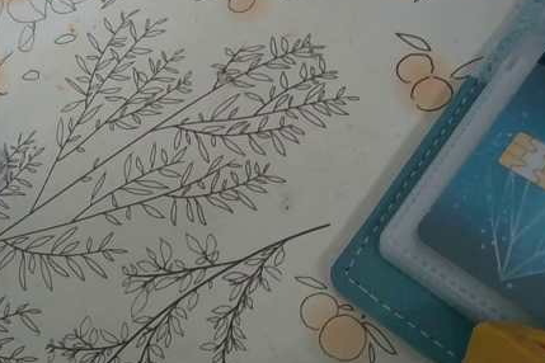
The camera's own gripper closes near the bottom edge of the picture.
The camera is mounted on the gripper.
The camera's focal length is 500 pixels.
Relative to the fingertips, the closer of the thin credit card at pixel (529,216) and the card holder at pixel (416,267) is the card holder.
